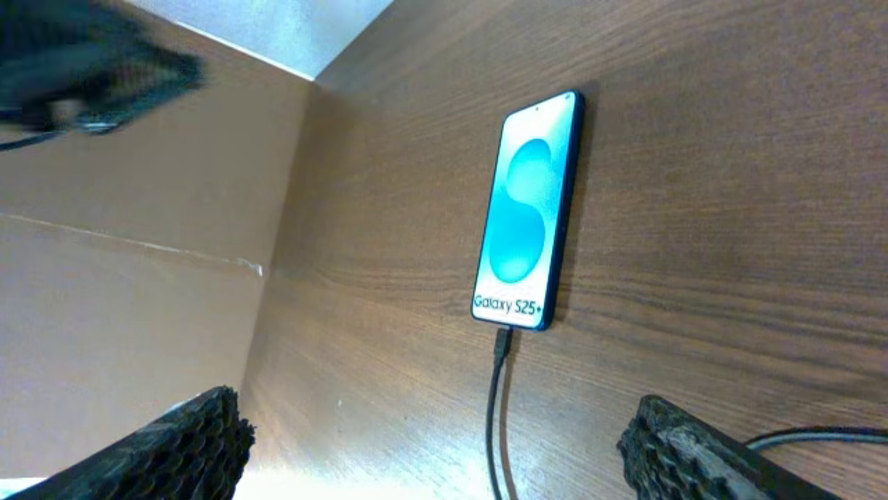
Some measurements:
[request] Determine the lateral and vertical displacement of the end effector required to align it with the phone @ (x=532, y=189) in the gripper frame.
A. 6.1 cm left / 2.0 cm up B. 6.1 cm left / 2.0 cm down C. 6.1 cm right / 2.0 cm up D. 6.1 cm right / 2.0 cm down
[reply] D
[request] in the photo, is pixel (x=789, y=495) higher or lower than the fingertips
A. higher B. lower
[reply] B
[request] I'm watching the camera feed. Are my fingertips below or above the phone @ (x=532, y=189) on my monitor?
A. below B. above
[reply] A
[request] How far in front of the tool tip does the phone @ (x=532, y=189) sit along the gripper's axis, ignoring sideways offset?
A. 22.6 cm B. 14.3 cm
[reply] A
